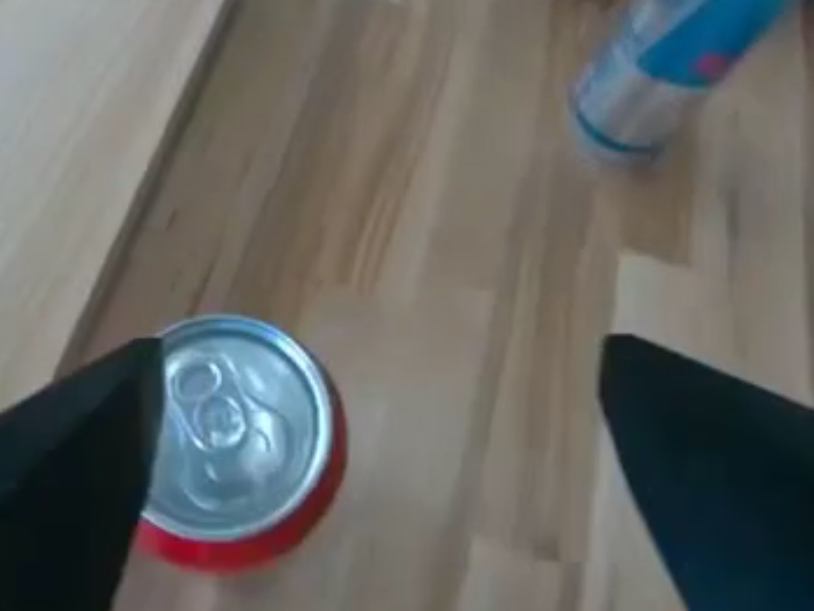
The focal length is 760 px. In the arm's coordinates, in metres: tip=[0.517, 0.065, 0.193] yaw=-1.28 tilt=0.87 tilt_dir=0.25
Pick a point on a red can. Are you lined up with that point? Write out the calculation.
Red can: at (227, 444)
Where the gripper would land if lowered straight down: (319, 558)
Offset right in the picture ≈ -0.028 m
Offset up in the picture ≈ 0.010 m
Picture right, in the arm's axes = (cos(yaw), sin(yaw)) = (cos(-1.28), sin(-1.28)) = (0.287, -0.958)
Picture up, in the arm's axes = (-sin(yaw), cos(yaw)) = (0.958, 0.287)
Move = offset right * picture right + offset up * picture up = -0.028 * (0.287, -0.958) + 0.010 * (0.958, 0.287) = (0.002, 0.030) m
New position = tip + move = (0.517, 0.065) + (0.002, 0.030) = (0.519, 0.095) m
Distance to move = sqrt(0.002^2 + 0.030^2) = 0.030 m
Lined up (within 0.02 m)? 0.030 >= 0.02, so no
